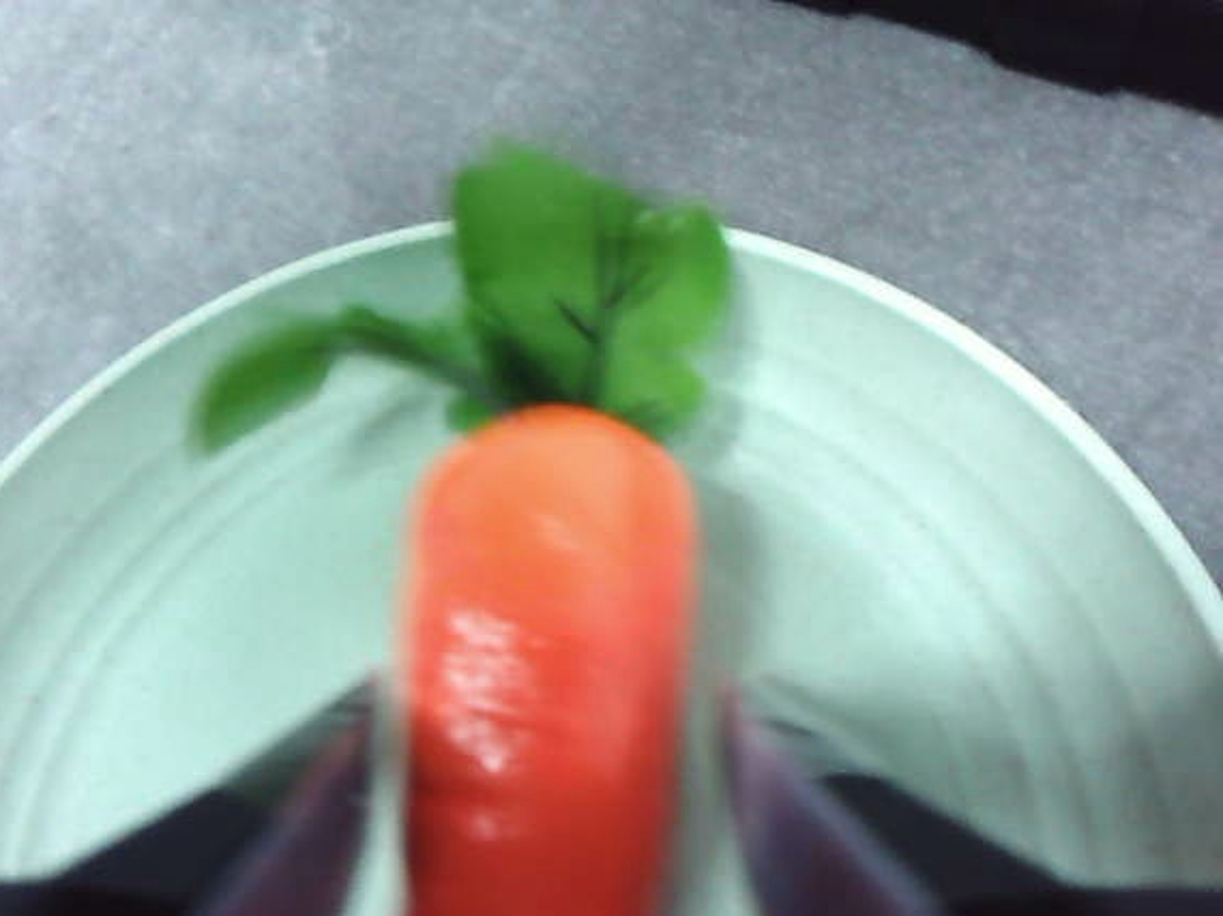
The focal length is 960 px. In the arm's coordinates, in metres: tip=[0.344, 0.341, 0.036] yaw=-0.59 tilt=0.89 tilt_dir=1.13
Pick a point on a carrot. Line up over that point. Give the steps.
Carrot: at (548, 601)
Going straight down, the gripper lands at: (552, 698)
Gap right in the image ~ 0.002 m
Gap up in the image ~ 0.006 m
Image right, in the arm's axes = (cos(yaw), sin(yaw)) = (cos(-0.59), sin(-0.59)) = (0.831, -0.556)
Image up, in the arm's axes = (-sin(yaw), cos(yaw)) = (0.556, 0.831)
Move = gap right * image right + gap up * image up = 0.002 * (0.831, -0.556) + 0.006 * (0.556, 0.831) = (0.005, 0.004) m
New position = tip + move = (0.344, 0.341) + (0.005, 0.004) = (0.349, 0.345) m
Length of the move = sqrt(0.005**2 + 0.004**2) = 0.006 m
Lined up to begin with (within 0.02 m)? 0.006 < 0.02, so yes
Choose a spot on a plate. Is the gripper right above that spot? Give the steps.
Plate: at (949, 584)
Going straight down, the gripper lands at: (552, 698)
Gap right in the image ~ 0.056 m
Gap up in the image ~ 0.017 m
Image right, in the arm's axes = (cos(yaw), sin(yaw)) = (cos(-0.59), sin(-0.59)) = (0.831, -0.556)
Image up, in the arm's axes = (-sin(yaw), cos(yaw)) = (0.556, 0.831)
Move = gap right * image right + gap up * image up = 0.056 * (0.831, -0.556) + 0.017 * (0.556, 0.831) = (0.056, -0.017) m
New position = tip + move = (0.344, 0.341) + (0.056, -0.017) = (0.400, 0.324) m
Length of the move = sqrt(0.056**2 + (-0.017)**2) = 0.059 m
Lined up (within 0.02 m)? 0.059 >= 0.02, so no
